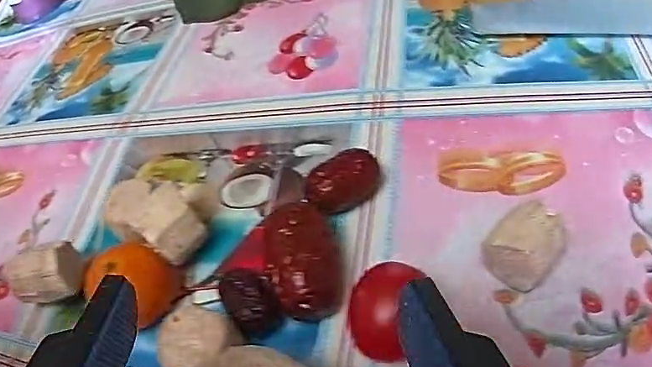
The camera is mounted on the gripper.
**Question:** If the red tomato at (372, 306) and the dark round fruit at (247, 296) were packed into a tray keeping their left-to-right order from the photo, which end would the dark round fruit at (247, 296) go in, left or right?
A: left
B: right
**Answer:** A

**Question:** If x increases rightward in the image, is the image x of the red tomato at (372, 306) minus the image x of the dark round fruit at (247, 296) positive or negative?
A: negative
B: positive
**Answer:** B

